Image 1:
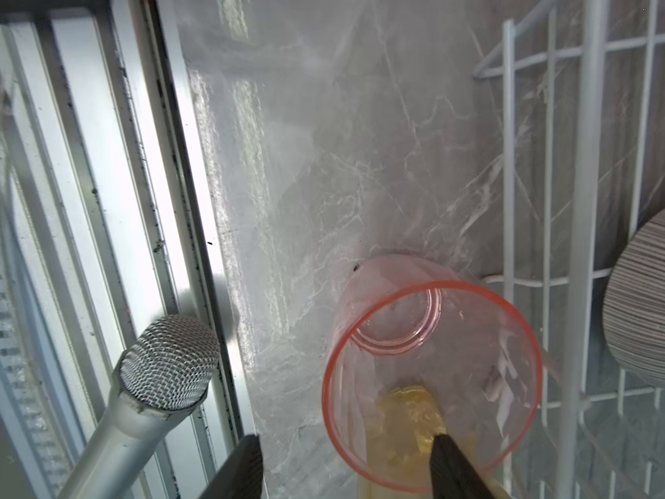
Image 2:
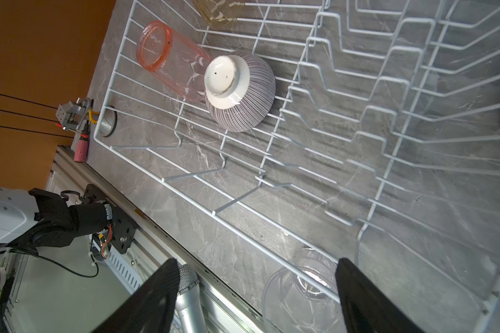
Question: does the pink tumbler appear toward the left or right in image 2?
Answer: left

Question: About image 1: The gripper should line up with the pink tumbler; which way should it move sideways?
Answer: right

